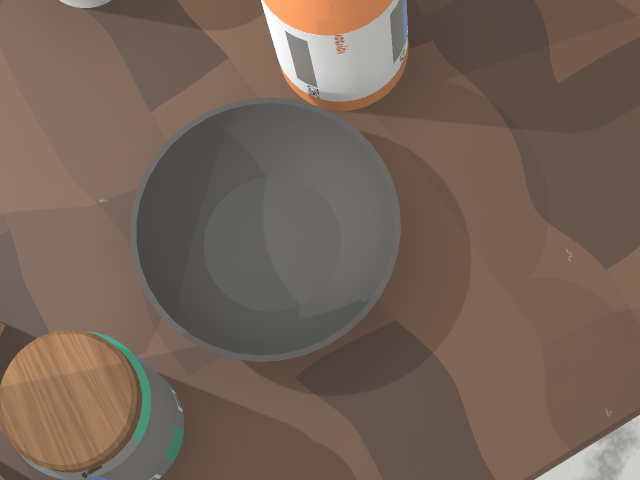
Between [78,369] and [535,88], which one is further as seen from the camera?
[535,88]

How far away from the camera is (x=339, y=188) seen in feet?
2.429

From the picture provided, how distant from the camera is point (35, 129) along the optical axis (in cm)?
77.1

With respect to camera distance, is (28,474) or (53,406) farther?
(28,474)

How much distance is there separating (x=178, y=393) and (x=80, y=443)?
0.121 metres

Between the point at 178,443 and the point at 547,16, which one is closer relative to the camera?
the point at 178,443

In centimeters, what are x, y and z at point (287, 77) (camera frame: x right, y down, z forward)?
(-1.6, -8.2, 75.4)

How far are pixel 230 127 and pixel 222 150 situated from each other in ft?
0.045

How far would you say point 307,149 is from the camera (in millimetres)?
741

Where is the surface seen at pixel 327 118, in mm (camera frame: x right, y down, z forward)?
(4, -59, 720)

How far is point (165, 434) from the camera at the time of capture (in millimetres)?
678

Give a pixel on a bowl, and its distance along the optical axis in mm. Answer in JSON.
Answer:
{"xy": [265, 229], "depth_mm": 745}

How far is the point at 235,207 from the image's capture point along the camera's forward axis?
0.749m

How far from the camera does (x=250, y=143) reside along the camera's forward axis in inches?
29.24

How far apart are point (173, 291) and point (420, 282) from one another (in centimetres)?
12.2

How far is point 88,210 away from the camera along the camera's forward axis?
758 millimetres

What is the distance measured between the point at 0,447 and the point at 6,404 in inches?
4.67

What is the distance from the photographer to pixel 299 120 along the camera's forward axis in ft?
2.396
